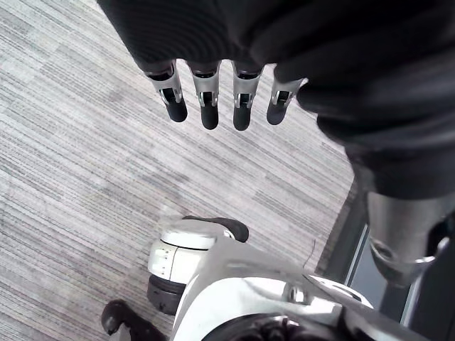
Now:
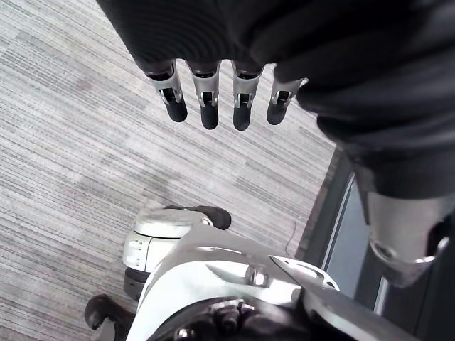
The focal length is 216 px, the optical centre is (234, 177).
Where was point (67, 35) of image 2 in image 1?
[103, 49]
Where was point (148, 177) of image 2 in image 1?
[170, 186]
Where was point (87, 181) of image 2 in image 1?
[112, 187]
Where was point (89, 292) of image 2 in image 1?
[107, 296]
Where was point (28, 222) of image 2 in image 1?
[56, 224]
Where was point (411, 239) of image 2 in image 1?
on the gripper
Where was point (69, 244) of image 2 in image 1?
[92, 248]
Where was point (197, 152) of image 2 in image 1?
[218, 164]
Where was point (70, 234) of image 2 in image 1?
[93, 237]
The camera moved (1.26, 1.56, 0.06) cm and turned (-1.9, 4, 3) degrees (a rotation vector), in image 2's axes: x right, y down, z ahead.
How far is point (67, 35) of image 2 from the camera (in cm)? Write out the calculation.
Match in image 1: (103, 49)
Lens distortion: small
Without the rotation = (103, 49) rotated by (1.9, -4, -3) degrees = (71, 41)
Parallax in y = 41 - 35 = 6 px, too small to triangulate
Depth by eye ≈ 55.6 cm
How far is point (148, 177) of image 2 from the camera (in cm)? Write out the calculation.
Match in image 1: (170, 186)
Lens distortion: small
Without the rotation = (170, 186) rotated by (1.9, -4, -3) degrees = (154, 183)
Parallax in x = 154 - 148 = 6 px, too small to triangulate
Depth by eye ≈ 57.1 cm
